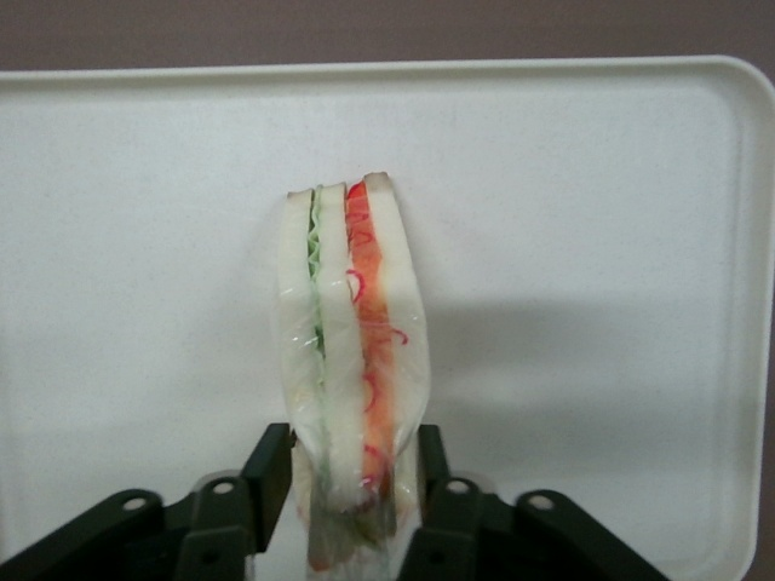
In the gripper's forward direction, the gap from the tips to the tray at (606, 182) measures 7 cm.
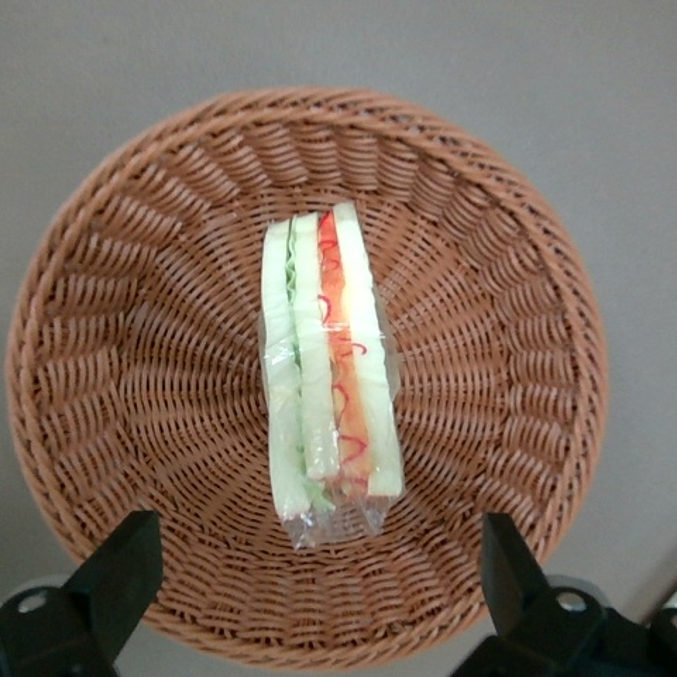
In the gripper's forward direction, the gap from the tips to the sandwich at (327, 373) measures 6 cm.
